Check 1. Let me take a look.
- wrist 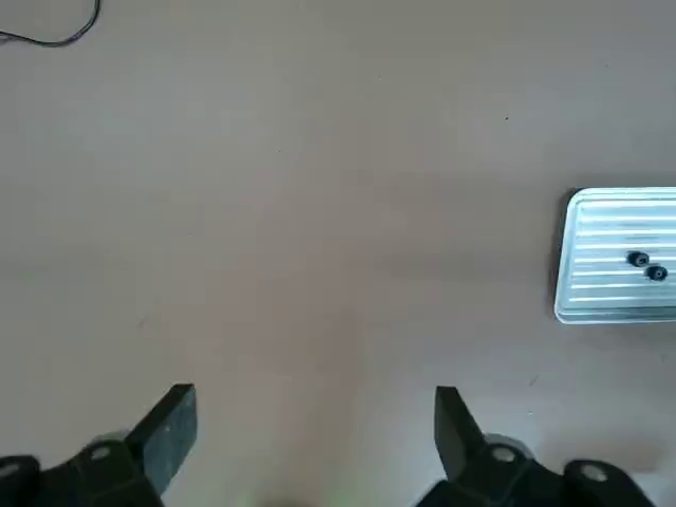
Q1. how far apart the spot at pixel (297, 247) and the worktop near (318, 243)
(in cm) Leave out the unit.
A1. 3.0

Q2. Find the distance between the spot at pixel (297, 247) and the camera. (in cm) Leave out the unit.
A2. 57.1

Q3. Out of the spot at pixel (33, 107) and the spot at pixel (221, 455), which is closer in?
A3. spot at pixel (33, 107)

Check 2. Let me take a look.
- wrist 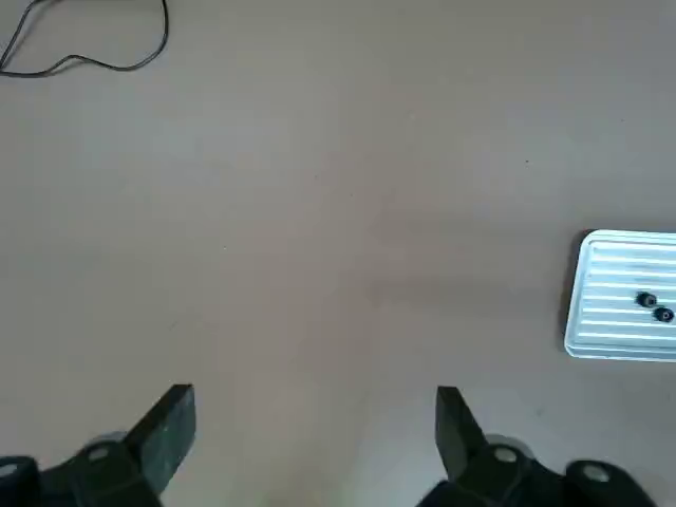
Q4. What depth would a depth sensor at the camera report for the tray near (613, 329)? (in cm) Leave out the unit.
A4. 62.5

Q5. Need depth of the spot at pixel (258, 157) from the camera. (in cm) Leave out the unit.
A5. 57.6

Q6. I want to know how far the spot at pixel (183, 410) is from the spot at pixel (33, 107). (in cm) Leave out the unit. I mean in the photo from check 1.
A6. 56.7

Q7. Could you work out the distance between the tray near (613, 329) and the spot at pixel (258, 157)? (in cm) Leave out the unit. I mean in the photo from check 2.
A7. 59.2

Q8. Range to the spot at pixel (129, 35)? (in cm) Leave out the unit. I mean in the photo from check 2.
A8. 54.5

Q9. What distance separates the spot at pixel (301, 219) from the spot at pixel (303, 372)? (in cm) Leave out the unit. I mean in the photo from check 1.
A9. 23.4

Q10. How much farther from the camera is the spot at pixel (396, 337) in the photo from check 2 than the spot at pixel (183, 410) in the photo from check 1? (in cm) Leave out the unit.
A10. 50.0

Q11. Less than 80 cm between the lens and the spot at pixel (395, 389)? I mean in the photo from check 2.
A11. Yes

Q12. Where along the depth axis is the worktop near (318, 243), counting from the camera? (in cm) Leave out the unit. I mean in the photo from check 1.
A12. 57.0

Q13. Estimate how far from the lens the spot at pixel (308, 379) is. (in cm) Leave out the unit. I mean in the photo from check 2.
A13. 64.3

